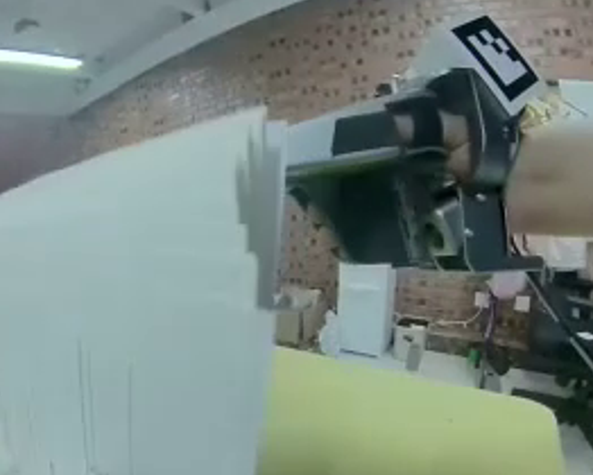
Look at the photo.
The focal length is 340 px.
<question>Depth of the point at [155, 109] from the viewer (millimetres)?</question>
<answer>Roughly 3272 mm</answer>
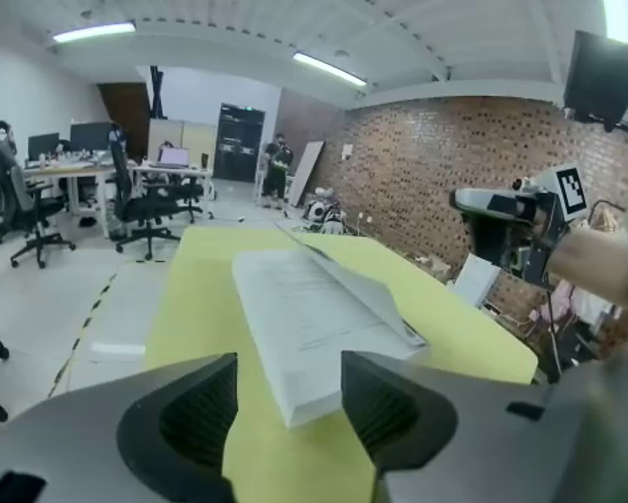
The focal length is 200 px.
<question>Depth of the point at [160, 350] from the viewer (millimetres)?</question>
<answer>Roughly 169 mm</answer>
